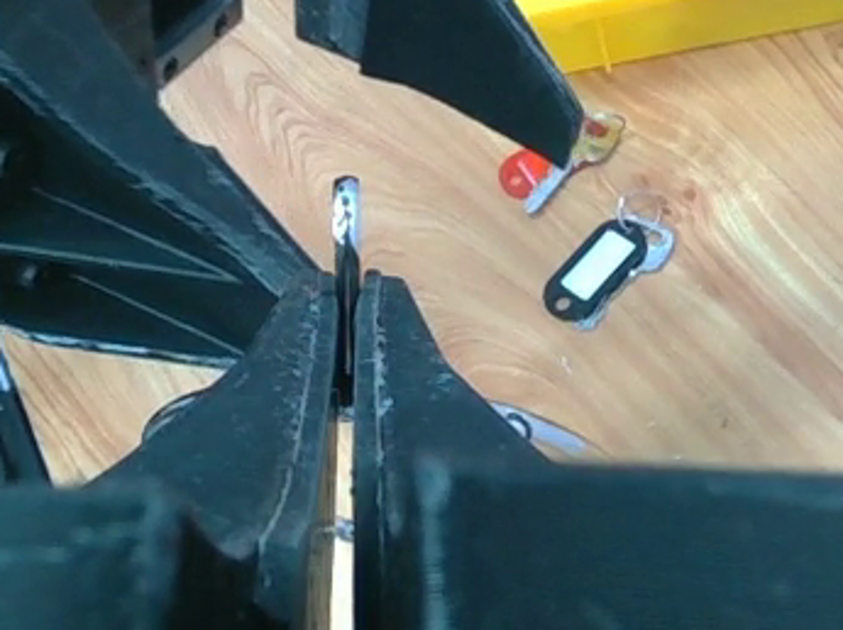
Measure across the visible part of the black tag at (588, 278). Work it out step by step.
Actual size ≈ 4.8 cm
Edges: (554, 317), (636, 226)
Size in the image = √((636 - 554)² + (317 - 226)²) = 122 px
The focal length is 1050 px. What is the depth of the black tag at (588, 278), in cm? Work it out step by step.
Depth = focal length × actual size / size in the image = 1050 × 4.8 / 122 = 41.3 cm
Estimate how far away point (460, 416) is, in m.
0.091
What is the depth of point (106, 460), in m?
0.435
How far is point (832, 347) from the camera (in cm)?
36.6
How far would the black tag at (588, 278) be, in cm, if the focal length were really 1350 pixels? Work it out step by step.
Depth = focal length × actual size / size in the image = 1350 × 4.8 / 122 = 53.1 cm
